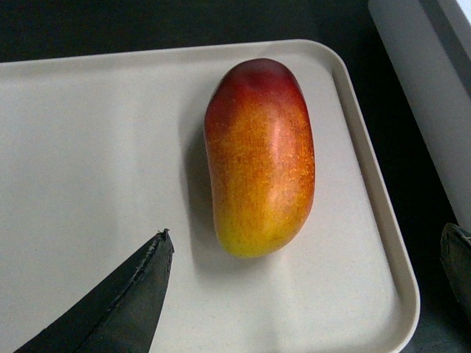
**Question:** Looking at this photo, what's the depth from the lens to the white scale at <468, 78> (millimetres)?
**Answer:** 156 mm.

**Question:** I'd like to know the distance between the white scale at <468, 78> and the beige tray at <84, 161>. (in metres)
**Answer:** About 0.224 m.

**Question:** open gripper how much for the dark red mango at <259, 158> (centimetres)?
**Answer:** Looks like 5.5 cm.

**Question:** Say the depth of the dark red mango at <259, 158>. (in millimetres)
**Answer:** It's 161 mm away.

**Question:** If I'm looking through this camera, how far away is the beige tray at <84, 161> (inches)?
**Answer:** It's about 8.4 in away.

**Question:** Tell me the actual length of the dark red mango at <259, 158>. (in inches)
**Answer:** That's around 4.2 in.

